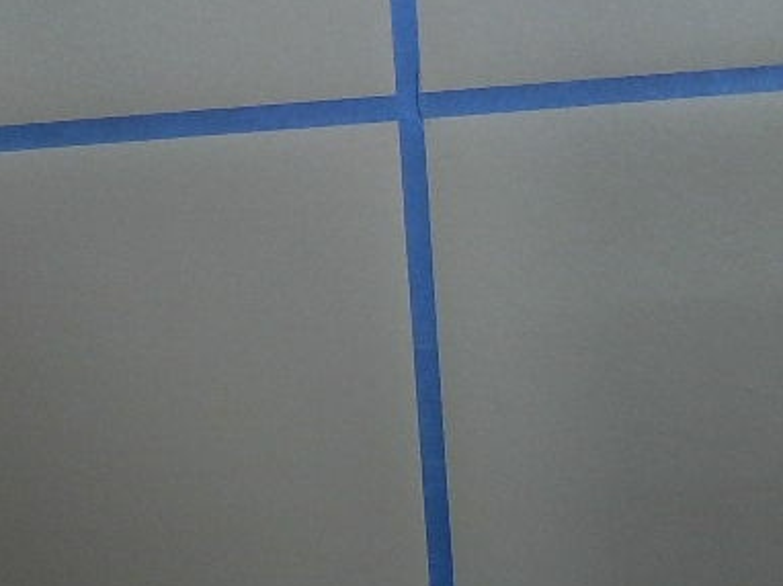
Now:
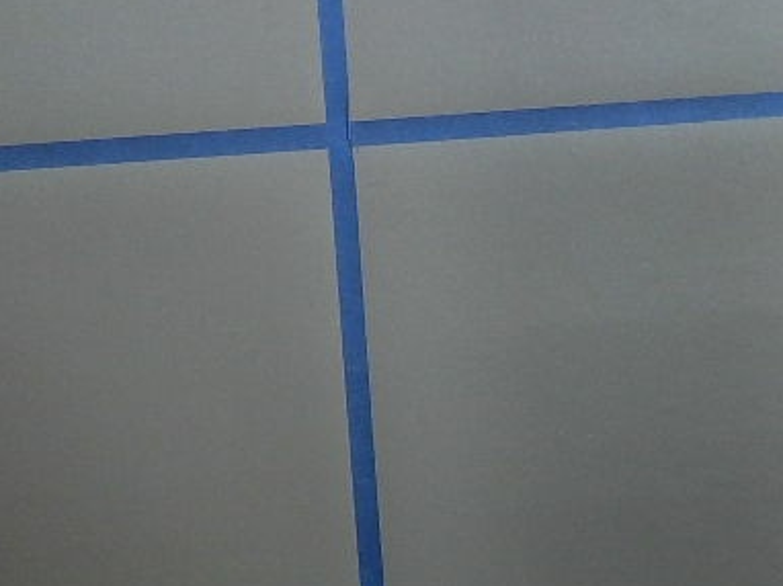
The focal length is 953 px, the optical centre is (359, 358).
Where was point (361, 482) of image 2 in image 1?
[430, 463]
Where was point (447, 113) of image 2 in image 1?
[521, 84]
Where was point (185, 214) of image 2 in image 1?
[252, 189]
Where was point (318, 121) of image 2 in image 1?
[388, 93]
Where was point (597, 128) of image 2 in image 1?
[677, 97]
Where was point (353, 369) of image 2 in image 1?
[422, 348]
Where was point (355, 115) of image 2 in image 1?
[426, 86]
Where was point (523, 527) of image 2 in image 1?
[597, 511]
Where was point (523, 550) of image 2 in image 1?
[596, 534]
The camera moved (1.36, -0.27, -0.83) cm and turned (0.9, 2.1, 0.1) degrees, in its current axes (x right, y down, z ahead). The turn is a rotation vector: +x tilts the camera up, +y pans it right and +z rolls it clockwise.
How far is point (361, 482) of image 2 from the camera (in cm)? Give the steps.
Match in image 1: (430, 463)
Lens distortion: small
Without the rotation = (430, 463) rotated by (-0.9, -2.1, -0.1) degrees = (395, 478)
Disparity in x = 395 − 361 = 34 px
Pixels from centre = 395 − 359 = 36 px
Depth = (focal length × move right − pixels from centre × move ahead) ÷ disparity = (953 × 1.36 − 36 × (-0.83)) ÷ 34 = (1296.08 − (-29.88)) ÷ 34 = 1325.96 ÷ 34 = 39.0 cm
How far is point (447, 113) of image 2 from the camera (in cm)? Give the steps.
Match in image 1: (521, 84)
Lens distortion: small
Without the rotation = (521, 84) rotated by (-0.9, -2.1, -0.1) degrees = (484, 101)
Disparity in x = 484 − 447 = 37 px
Pixels from centre = 484 − 359 = 125 px
Depth = (focal length × move right − pixels from centre × move ahead) ÷ disparity = (953 × 1.36 − 125 × (-0.83)) ÷ 37 = (1296.08 − (-103.75)) ÷ 37 = 1399.83 ÷ 37 = 37.8 cm
